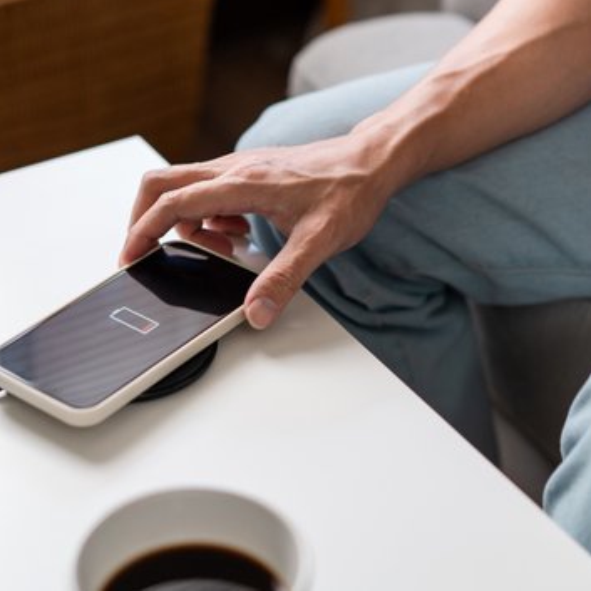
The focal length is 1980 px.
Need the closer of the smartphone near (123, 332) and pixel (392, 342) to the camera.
The smartphone near (123, 332), it seems.
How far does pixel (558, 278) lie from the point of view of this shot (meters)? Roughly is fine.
1.09 m.
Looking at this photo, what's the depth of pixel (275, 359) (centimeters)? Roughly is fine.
Estimated at 93 cm.
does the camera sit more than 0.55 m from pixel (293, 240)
yes
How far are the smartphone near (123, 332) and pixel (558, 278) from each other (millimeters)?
approx 276 mm
